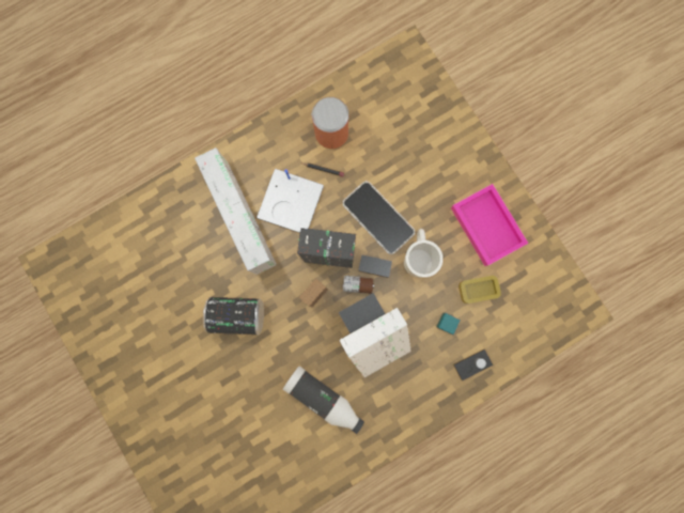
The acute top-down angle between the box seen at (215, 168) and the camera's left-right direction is 64°.
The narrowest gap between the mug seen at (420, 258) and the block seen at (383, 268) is 26 millimeters.
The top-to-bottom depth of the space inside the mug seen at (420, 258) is 72 millimeters.
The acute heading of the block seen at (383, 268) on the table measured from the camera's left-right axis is 12°.
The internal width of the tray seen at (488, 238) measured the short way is 79 millimeters.
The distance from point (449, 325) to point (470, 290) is 93 millimeters.
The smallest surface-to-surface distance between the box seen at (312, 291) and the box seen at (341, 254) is 37 millimeters.
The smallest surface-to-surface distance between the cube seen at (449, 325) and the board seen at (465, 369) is 57 millimeters.
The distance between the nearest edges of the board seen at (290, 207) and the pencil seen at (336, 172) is 29 millimeters.
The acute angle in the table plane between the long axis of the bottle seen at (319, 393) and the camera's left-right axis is 35°.
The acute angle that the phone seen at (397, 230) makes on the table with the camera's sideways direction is 47°.
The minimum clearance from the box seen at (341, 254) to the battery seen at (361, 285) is 18 millimeters.
